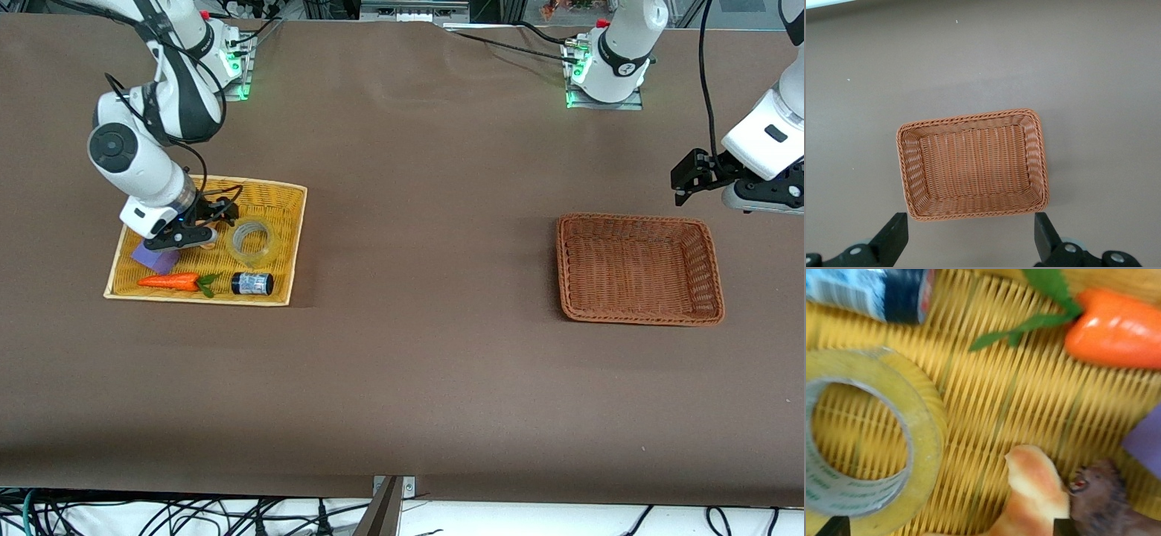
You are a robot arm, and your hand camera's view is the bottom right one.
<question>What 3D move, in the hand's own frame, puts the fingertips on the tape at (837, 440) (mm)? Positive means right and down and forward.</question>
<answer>[-86, -23, 81]</answer>
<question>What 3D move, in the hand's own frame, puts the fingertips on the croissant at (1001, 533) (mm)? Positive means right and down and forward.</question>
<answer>[27, 31, 52]</answer>
